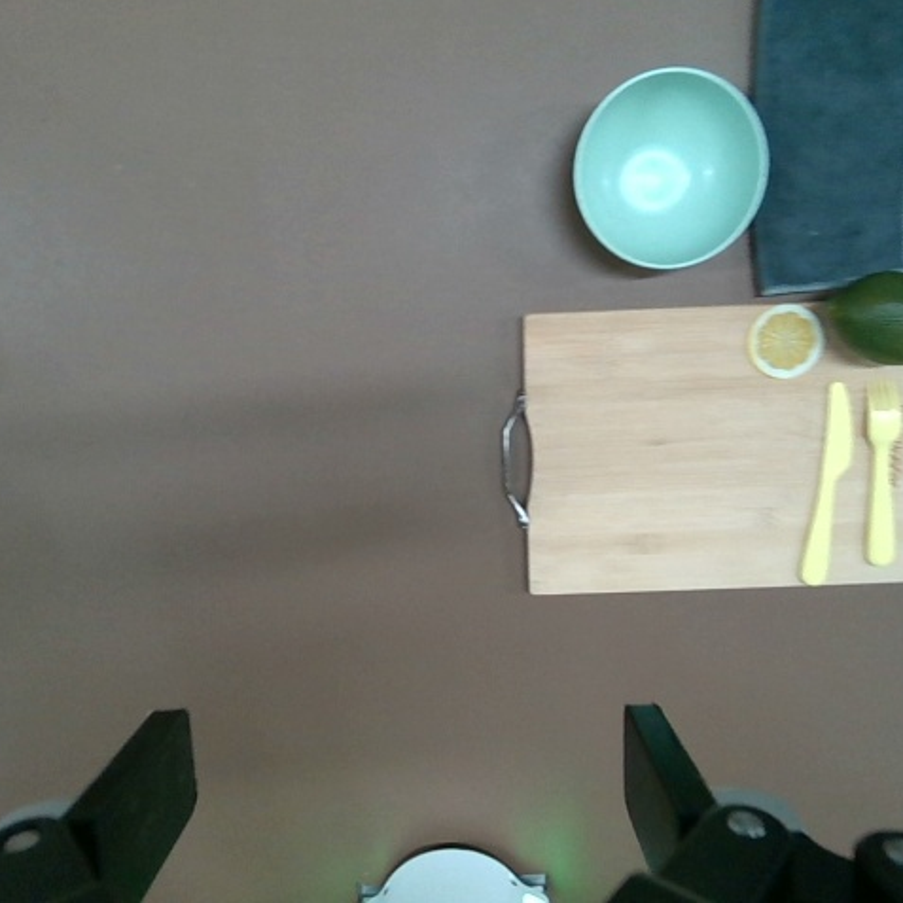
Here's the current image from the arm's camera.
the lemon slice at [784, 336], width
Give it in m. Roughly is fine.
0.06 metres
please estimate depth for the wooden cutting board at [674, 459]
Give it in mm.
600 millimetres
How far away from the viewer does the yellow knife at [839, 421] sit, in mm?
590 millimetres
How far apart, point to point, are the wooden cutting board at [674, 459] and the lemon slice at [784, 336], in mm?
128 millimetres
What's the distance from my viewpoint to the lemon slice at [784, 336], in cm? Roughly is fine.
57 centimetres
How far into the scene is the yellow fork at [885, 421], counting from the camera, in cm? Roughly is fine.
59 centimetres
